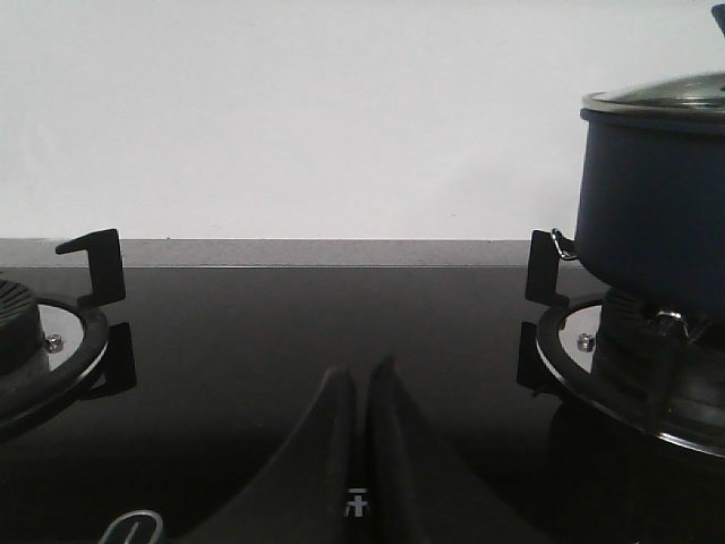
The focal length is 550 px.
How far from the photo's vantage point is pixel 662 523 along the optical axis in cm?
21.3

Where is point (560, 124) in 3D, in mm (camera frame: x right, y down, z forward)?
(192, -120, 546)

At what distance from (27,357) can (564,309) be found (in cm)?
32.5

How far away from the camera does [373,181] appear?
56.0 cm

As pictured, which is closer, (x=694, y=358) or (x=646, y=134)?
(x=646, y=134)

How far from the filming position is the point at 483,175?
22.11 inches

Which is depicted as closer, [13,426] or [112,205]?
[13,426]

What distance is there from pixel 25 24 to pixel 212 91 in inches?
6.77

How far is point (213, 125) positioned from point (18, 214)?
220mm

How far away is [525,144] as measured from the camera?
1.812ft

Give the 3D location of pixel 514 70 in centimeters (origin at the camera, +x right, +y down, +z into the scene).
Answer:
(14.3, -16.7, 52.9)

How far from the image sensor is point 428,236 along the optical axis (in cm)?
58.0

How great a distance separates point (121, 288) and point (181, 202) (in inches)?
7.78

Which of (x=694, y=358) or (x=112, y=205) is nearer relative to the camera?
(x=694, y=358)

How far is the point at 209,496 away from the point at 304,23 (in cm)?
41.5

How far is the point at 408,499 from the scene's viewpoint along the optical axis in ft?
0.211

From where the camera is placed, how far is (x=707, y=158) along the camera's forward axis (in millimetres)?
225

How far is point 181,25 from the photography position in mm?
506

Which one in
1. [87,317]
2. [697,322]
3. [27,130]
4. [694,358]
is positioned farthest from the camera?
[27,130]

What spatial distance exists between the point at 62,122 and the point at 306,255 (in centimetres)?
26.4

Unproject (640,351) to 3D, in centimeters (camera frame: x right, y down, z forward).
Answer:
(13.9, 5.3, 28.1)

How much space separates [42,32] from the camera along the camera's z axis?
505 millimetres

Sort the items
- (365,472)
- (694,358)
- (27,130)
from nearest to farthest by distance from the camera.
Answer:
1. (365,472)
2. (694,358)
3. (27,130)
